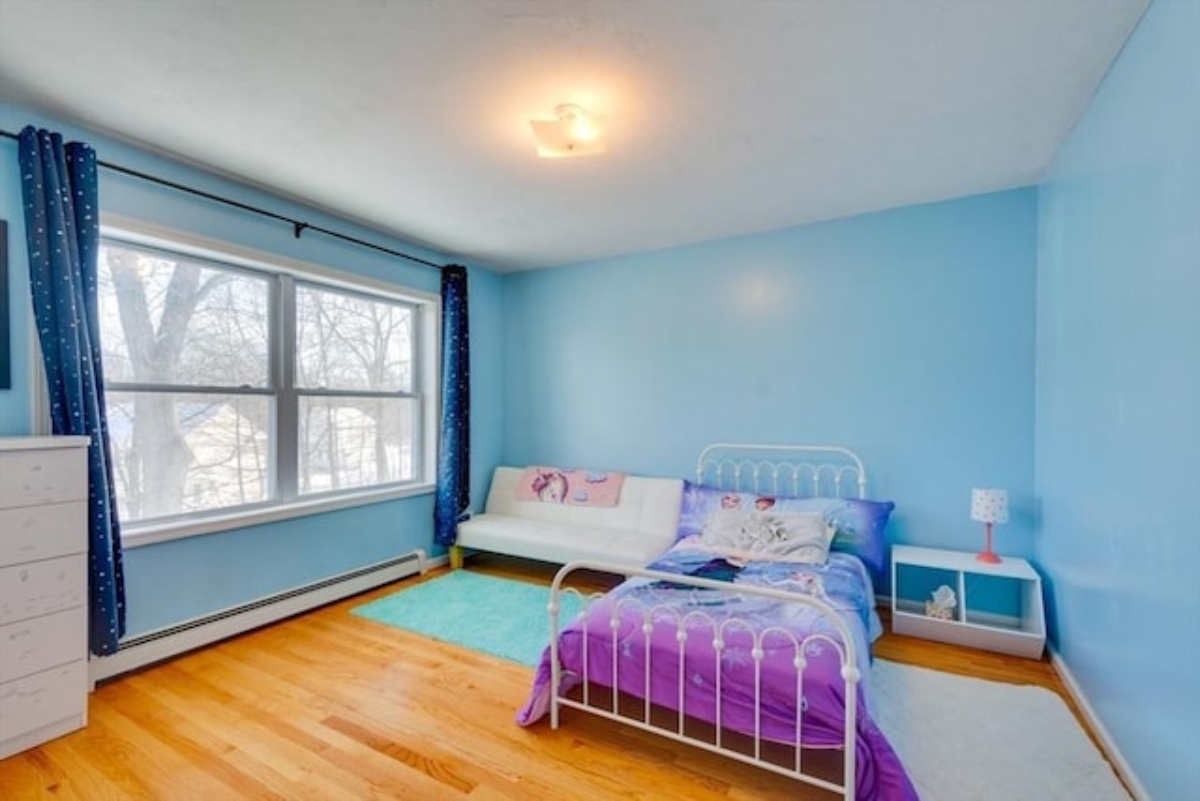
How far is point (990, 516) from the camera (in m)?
2.71
